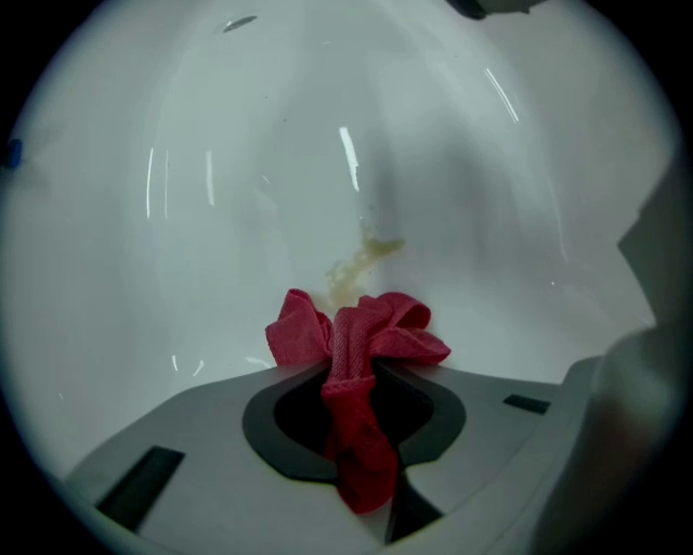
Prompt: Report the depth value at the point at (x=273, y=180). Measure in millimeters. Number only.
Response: 121

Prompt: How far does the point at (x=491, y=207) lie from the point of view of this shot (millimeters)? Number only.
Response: 113

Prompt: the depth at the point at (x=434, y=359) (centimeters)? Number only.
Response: 8.6

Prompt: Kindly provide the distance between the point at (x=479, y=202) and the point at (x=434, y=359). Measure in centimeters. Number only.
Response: 13.5

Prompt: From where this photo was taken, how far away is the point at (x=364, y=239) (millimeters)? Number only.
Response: 127

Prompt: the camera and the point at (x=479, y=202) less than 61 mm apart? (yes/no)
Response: no

